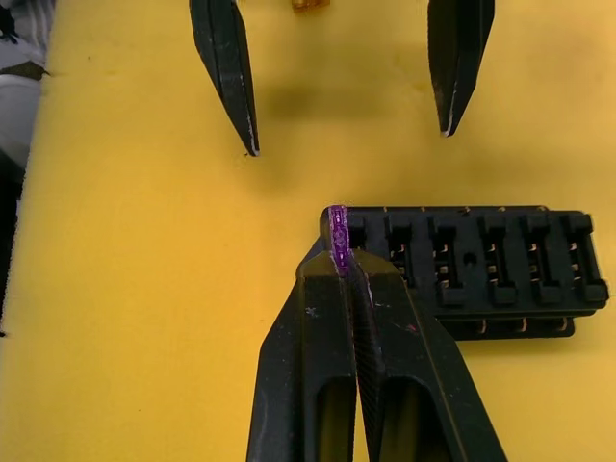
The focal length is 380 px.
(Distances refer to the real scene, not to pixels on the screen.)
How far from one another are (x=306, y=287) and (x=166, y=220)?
0.098 metres

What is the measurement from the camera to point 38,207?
0.153 metres

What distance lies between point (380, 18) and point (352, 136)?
0.225 ft

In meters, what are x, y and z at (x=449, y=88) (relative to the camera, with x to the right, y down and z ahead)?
(0.052, -0.052, 0.133)

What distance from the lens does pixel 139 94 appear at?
169mm

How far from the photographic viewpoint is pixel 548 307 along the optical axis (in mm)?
121

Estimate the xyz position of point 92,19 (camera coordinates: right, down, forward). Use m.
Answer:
(-0.103, -0.103, 0.180)

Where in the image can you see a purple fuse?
[339,238]

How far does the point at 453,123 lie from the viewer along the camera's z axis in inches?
5.38

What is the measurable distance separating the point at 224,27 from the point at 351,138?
0.070m

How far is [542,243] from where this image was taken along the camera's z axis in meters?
0.127

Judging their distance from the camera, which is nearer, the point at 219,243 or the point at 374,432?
the point at 374,432

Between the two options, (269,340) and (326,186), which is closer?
(269,340)

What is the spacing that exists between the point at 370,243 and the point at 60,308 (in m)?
0.118

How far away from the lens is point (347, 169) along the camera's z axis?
0.163m

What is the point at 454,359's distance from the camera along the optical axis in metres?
0.064

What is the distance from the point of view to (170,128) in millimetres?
164
